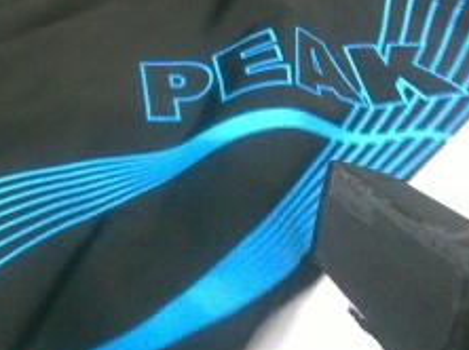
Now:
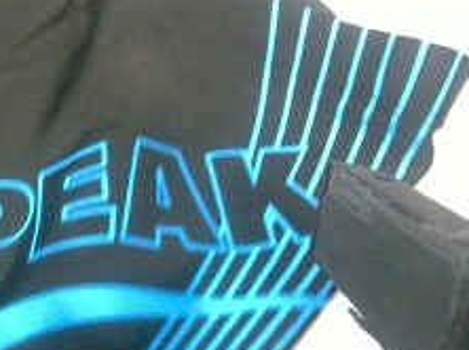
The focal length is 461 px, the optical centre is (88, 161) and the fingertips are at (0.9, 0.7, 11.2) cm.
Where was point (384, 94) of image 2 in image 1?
out of view
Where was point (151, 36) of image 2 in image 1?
out of view
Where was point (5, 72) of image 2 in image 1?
out of view
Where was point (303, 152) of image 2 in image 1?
[423, 46]
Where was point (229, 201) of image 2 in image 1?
[365, 76]
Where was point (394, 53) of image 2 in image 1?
out of view
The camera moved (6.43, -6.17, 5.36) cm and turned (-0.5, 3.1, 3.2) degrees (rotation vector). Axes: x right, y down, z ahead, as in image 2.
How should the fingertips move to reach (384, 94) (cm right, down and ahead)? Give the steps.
Match in image 1: out of view, so can't triangulate
Depth by eye ≈ 16.6 cm
Right of the camera = (x − centre x) × depth / focal length = (384 − 88) × 16.6 / 461 = 10.7 cm
Down from the camera = (y − centre y) × depth / focal length = (94 − 161) × 16.6 / 461 = -2.4 cm
From the fingertips = (right, down, depth) − fingertips = (10.7, -2.4, 16.6) − (0.9, 0.7, 11.2) = (9.8, -3.1, 5.4) cm
Is that point where the fingertips would close? no
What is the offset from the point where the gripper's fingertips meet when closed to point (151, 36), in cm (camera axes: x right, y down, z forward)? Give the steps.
Match in image 1: out of view, so can't triangulate
Depth by eye ≈ 20.4 cm
Right of the camera = (x − centre x) × depth / focal length = (151 − 88) × 20.4 / 461 = 2.8 cm
Down from the camera = (y − centre y) × depth / focal length = (36 − 161) × 20.4 / 461 = -5.5 cm
From the fingertips = (right, down, depth) − fingertips = (2.8, -5.5, 20.4) − (0.9, 0.7, 11.2) = (1.9, -6.2, 9.2) cm
Is that point where the fingertips would close? no
